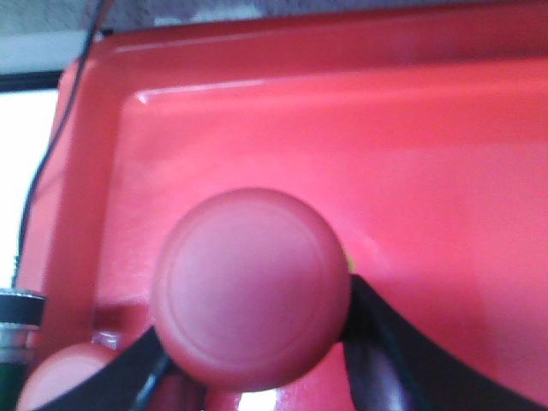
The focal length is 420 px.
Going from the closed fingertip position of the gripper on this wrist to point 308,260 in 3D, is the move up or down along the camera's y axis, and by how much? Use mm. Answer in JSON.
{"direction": "up", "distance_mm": 20}

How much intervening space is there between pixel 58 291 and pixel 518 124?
0.249 meters

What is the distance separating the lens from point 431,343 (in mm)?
79

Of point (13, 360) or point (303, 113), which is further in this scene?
point (303, 113)

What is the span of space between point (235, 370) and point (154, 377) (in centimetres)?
1.3

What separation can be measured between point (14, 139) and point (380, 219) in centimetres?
23.0

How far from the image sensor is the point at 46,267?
0.199 m

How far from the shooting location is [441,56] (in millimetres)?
242

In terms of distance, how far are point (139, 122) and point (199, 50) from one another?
58mm

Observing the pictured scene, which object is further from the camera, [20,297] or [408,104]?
[408,104]

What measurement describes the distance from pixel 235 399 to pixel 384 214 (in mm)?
115

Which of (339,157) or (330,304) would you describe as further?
(339,157)

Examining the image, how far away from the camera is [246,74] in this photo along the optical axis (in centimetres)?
25.2

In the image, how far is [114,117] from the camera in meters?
0.254

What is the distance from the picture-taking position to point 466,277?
7.94 inches

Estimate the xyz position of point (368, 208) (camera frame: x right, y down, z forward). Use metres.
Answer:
(0.051, 0.007, 0.220)

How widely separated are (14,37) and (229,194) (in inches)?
8.59

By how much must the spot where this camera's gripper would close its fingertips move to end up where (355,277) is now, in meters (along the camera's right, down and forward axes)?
(0.020, -0.010, -0.004)

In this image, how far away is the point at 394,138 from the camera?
0.234 meters

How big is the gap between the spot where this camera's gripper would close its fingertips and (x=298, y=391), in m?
0.095

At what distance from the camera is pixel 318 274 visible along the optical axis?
0.079 metres

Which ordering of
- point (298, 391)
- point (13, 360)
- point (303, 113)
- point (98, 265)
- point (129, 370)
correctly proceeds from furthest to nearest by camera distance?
1. point (303, 113)
2. point (98, 265)
3. point (298, 391)
4. point (13, 360)
5. point (129, 370)

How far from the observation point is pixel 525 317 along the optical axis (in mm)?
193

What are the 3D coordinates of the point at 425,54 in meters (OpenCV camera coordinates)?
(0.087, -0.080, 0.240)

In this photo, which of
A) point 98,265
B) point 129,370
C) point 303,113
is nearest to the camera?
point 129,370

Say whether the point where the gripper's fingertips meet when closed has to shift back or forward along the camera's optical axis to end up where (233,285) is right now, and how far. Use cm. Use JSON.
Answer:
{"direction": "back", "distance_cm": 3.8}

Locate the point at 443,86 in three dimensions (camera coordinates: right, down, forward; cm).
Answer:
(9.8, -6.3, 24.2)
